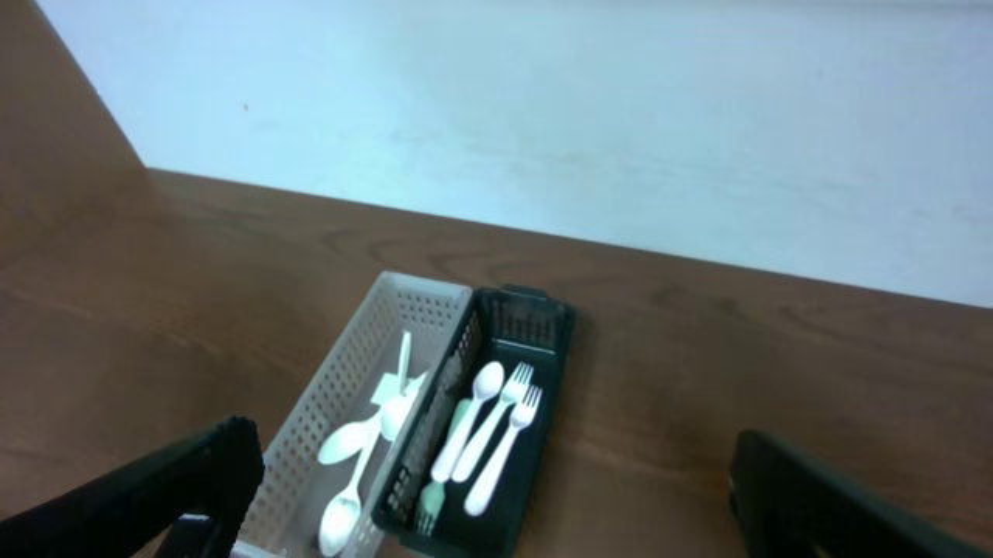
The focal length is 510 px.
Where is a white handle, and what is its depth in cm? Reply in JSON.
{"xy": [477, 501], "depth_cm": 51.4}
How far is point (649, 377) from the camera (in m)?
0.616
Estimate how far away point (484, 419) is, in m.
0.586
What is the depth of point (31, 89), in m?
0.816
